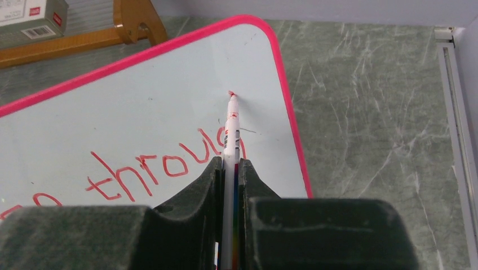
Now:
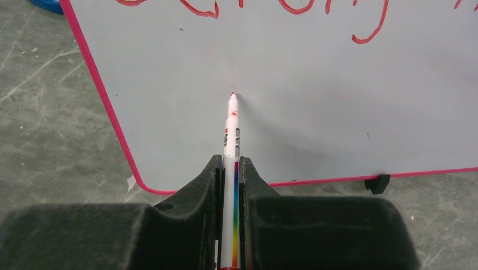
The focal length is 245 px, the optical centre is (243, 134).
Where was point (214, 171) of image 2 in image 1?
on the gripper
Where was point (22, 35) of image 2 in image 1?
out of view
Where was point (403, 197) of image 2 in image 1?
out of view
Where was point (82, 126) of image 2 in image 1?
out of view
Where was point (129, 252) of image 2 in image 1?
on the gripper
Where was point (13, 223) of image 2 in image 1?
on the gripper
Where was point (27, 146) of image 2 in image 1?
out of view
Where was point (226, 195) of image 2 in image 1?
moved
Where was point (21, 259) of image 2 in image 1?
on the gripper
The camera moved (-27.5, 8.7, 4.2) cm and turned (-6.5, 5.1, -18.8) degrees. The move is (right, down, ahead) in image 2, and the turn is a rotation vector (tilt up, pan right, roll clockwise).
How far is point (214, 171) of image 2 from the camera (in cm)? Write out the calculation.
In image 1: it moves with the camera, so can't triangulate
Depth ≈ 12.3 cm
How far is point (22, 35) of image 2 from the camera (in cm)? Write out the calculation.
In image 1: out of view, so can't triangulate
Depth ≈ 31.4 cm
